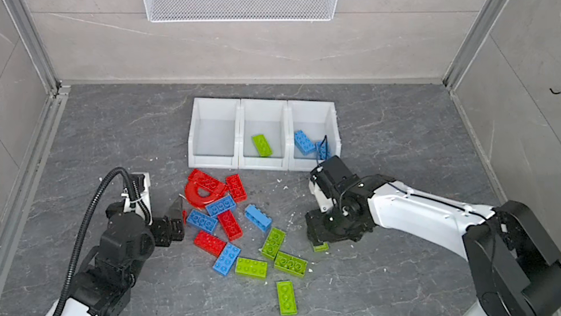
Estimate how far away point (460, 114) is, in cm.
123.2
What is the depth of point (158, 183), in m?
1.019
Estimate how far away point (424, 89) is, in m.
1.230
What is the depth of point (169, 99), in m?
1.198
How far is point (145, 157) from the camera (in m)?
1.066
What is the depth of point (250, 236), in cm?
93.2
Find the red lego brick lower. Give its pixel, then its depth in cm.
(210, 243), 90.1 cm
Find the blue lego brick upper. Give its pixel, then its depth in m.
(225, 204), 0.958 m
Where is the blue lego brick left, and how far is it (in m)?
(202, 222), 0.933 m
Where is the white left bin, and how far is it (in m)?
(213, 141), 1.088 m
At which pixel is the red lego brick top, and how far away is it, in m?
(234, 182), 0.999 m
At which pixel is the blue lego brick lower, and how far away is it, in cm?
(224, 261), 88.1 cm
